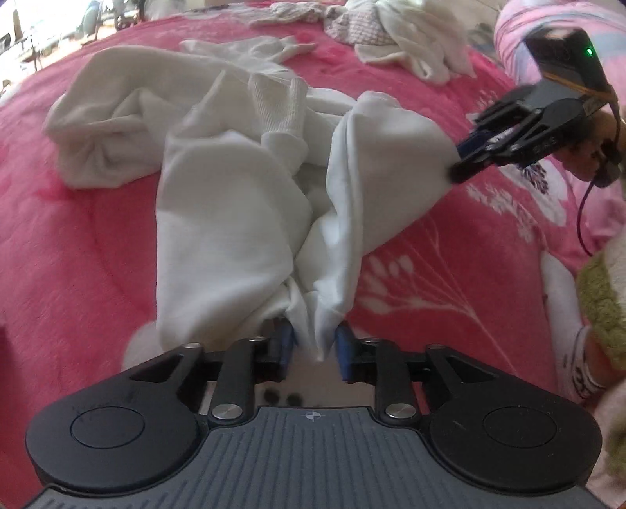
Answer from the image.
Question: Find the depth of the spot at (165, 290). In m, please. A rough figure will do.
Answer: Looks like 0.13 m.

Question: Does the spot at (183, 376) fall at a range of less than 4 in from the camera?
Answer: Yes

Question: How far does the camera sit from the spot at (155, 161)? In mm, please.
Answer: I'd say 227 mm.

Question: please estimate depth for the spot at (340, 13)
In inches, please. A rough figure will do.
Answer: Around 20 in.

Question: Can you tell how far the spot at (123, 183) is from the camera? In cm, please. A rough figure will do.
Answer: Roughly 22 cm.

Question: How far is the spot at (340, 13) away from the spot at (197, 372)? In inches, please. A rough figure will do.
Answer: About 30 in.

